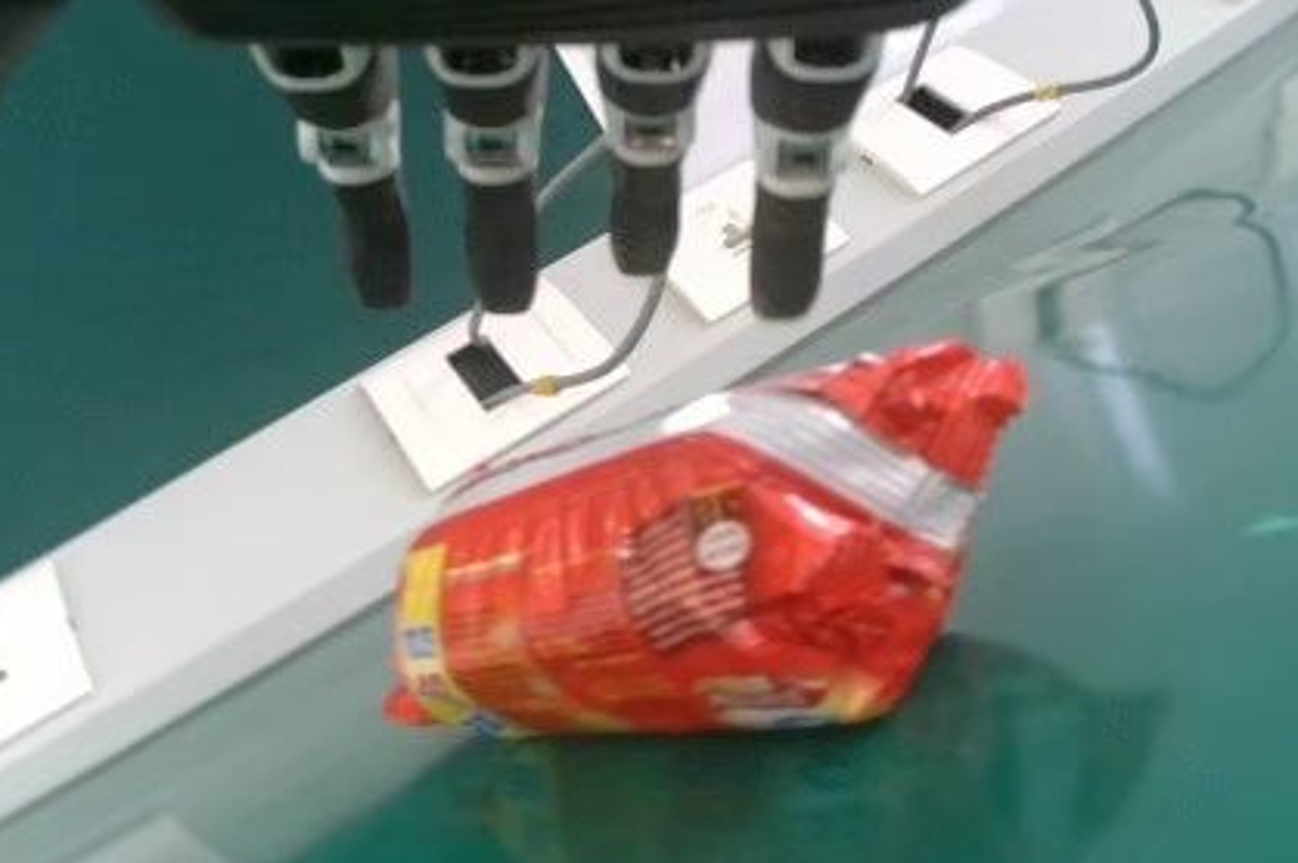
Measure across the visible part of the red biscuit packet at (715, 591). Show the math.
Real size ≈ 5.0 cm
Endpoints: (681, 411), (741, 728)
Size in pixels = √((741 − 681)² + (728 − 411)²) = 323 px
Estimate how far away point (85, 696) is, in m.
0.481
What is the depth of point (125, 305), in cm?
57.5
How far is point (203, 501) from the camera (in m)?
0.549
